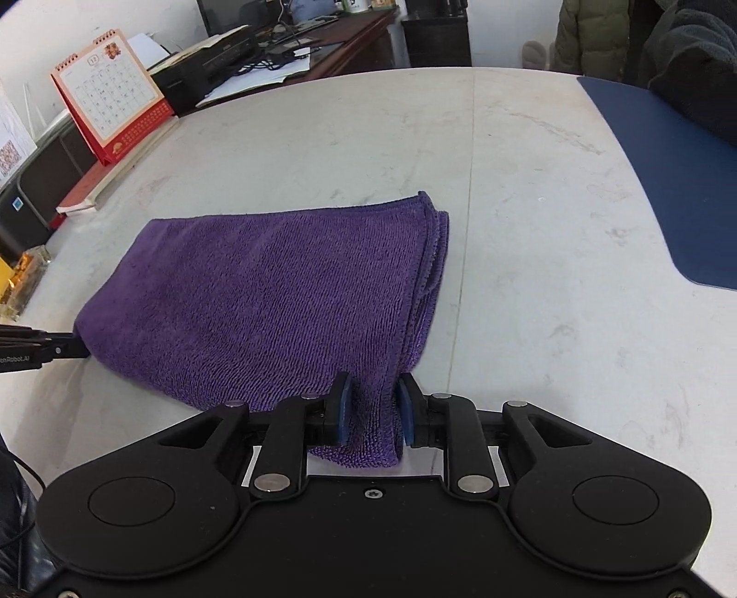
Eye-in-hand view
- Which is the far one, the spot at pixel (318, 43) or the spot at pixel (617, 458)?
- From the camera's viewpoint, the farther of the spot at pixel (318, 43) and the spot at pixel (617, 458) is the spot at pixel (318, 43).
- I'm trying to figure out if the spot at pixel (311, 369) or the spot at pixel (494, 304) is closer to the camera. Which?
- Of the spot at pixel (311, 369) and the spot at pixel (494, 304), nearest the camera position is the spot at pixel (311, 369).
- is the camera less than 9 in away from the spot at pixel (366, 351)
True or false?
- True
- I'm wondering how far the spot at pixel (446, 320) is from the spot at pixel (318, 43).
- In the real scene, the spot at pixel (318, 43) and the spot at pixel (446, 320) are separated by 41.5 in, point to point.
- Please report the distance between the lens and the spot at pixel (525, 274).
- The spot at pixel (525, 274) is at a depth of 7.9 in.
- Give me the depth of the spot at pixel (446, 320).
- The spot at pixel (446, 320) lies at roughly 7.6 in from the camera.
